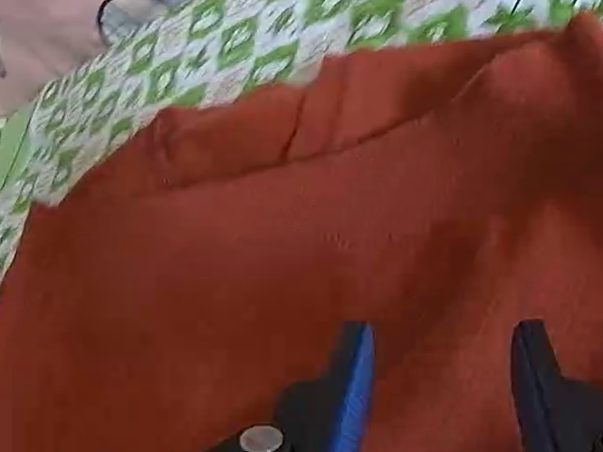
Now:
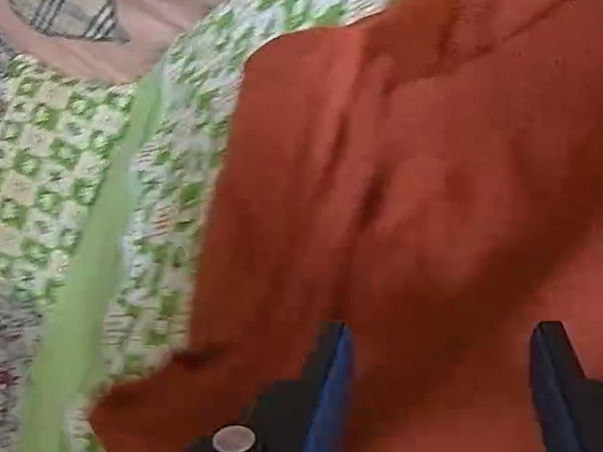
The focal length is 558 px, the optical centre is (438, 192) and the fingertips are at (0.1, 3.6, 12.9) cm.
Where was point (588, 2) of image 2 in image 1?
[422, 133]
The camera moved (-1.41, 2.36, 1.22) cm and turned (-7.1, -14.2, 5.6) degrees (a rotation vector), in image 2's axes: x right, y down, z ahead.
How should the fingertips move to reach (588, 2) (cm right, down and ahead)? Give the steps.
Match in image 1: (422, 133)
Lens distortion: too large to triangulate
Depth ~ 21.0 cm
Right of the camera ~ 6.0 cm
Down from the camera ~ -7.7 cm
From the fingertips = (right, down, depth) - fingertips = (6.0, -7.7, 21.0) - (0.1, 3.6, 12.9) = (5.9, -11.3, 8.1) cm
Would the fingertips close on that exact spot? no
